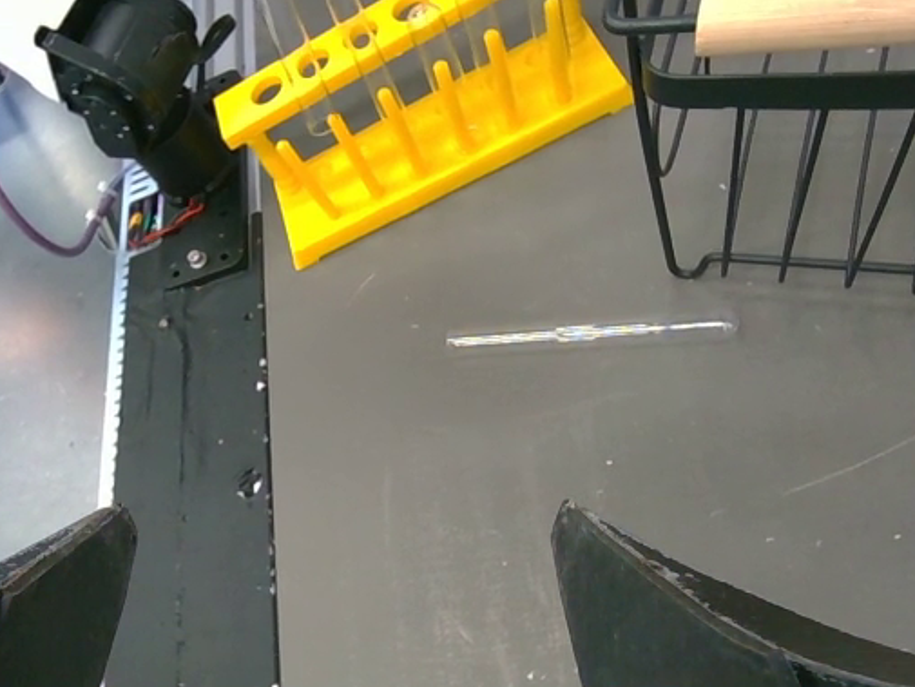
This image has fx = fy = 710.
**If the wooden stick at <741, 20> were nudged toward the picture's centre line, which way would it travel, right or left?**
left

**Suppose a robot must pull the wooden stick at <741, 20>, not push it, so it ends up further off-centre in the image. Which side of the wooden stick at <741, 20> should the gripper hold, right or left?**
right

